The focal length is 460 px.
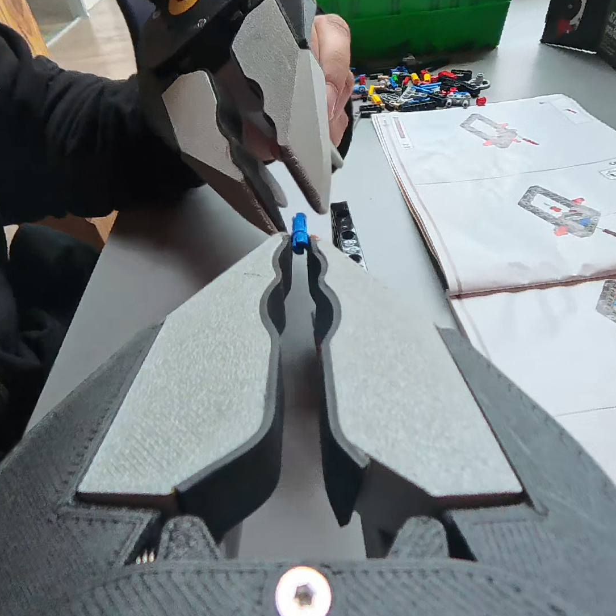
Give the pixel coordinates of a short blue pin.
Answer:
[298,231]

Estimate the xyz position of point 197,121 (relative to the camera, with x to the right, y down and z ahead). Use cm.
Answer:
(-4.6, -7.8, 18.4)

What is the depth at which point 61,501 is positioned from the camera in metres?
0.06

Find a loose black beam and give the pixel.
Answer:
(347, 236)

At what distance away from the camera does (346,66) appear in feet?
0.70

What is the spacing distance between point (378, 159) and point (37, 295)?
0.30m

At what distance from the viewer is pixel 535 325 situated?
25.8 centimetres

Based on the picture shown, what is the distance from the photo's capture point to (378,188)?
37.2cm

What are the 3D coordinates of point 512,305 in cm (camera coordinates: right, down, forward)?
(11.9, -0.3, 26.9)

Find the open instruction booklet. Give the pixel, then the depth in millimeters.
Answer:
(582, 210), 317 millimeters

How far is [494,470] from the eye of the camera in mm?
70

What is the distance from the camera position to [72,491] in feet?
0.21

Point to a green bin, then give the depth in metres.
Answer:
(417,3), 0.516 metres

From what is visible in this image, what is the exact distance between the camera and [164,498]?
0.07 metres

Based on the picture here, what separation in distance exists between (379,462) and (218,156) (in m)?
0.14

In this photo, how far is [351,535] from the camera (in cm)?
19.8

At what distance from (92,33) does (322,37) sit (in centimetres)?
435.3

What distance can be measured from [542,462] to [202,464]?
0.05 m
